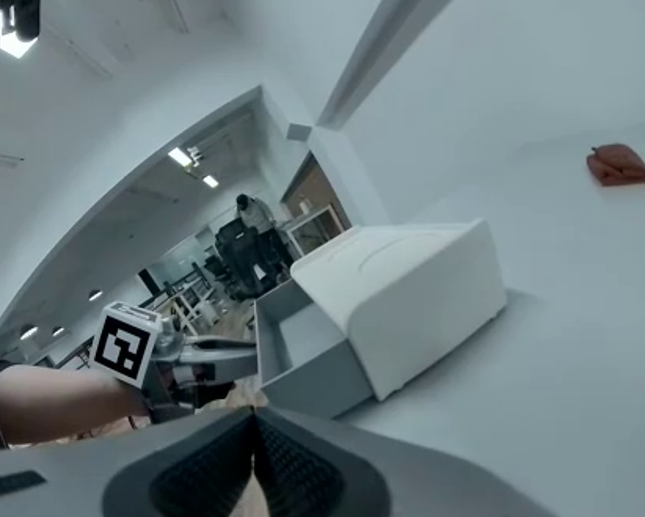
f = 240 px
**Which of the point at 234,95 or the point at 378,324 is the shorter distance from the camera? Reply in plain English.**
Of the point at 234,95 and the point at 378,324, the one in front from the camera's view is the point at 378,324.

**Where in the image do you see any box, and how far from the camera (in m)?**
413,288, 0.16 metres

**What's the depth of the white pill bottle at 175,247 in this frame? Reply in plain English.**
I can't find the white pill bottle in this picture.

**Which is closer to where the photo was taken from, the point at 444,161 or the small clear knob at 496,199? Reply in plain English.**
I don't see the small clear knob anywhere in the frame.

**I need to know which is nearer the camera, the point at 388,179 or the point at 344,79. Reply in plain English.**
Comparing the point at 388,179 and the point at 344,79, the smaller distance from the camera belongs to the point at 344,79.

